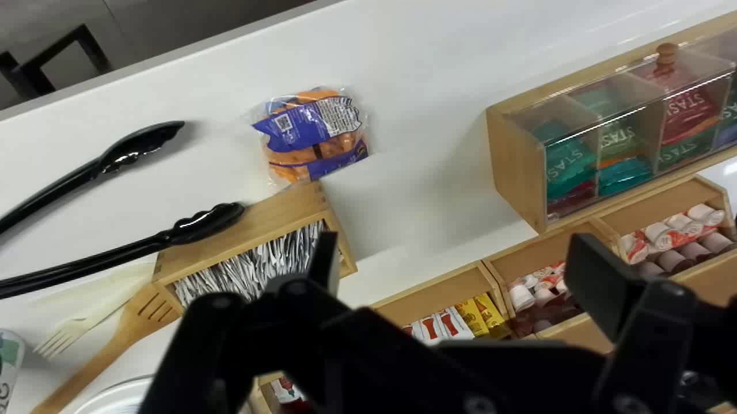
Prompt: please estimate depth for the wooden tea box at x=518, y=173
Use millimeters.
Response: 426

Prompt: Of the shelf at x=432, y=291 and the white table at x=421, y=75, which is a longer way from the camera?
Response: shelf

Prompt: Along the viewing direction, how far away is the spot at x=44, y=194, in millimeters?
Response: 371

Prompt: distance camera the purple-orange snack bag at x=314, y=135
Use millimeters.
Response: 380

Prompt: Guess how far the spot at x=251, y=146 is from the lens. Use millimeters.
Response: 402

